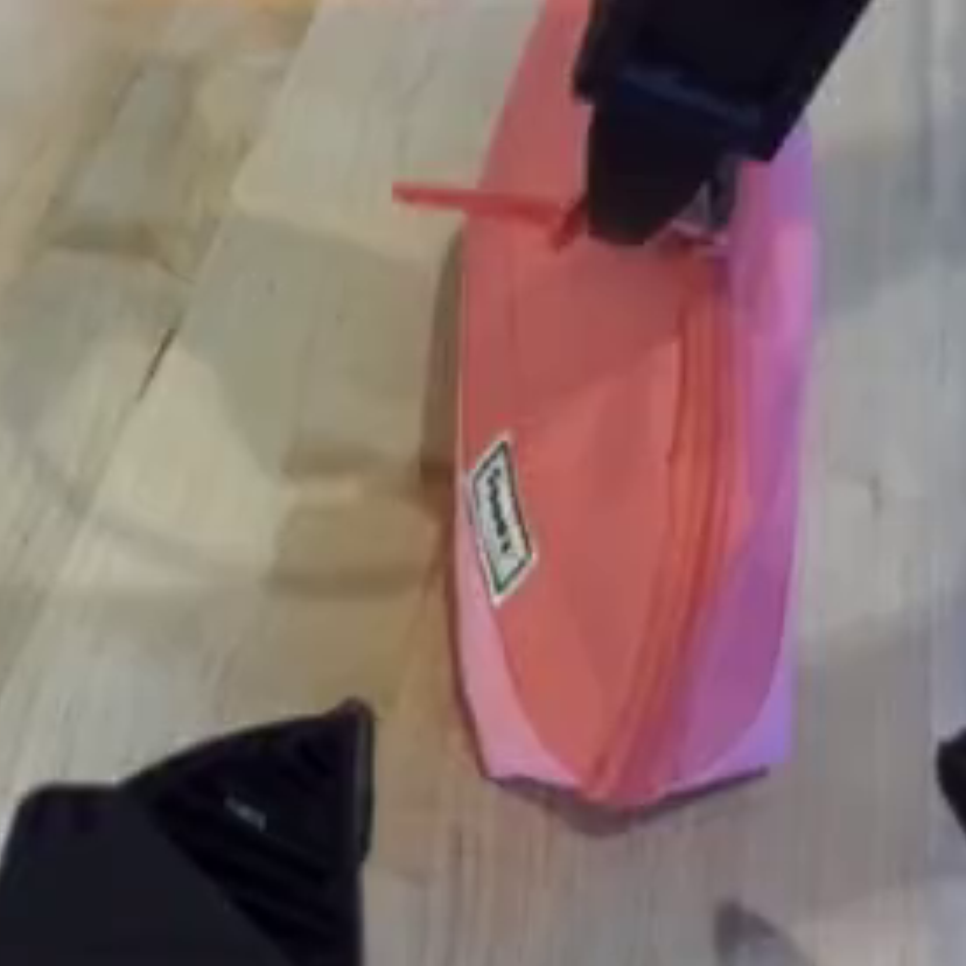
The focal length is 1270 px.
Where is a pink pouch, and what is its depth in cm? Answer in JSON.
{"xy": [638, 348], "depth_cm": 27.4}
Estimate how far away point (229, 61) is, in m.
0.438
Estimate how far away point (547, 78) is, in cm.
34.2
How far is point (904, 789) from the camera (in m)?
0.324
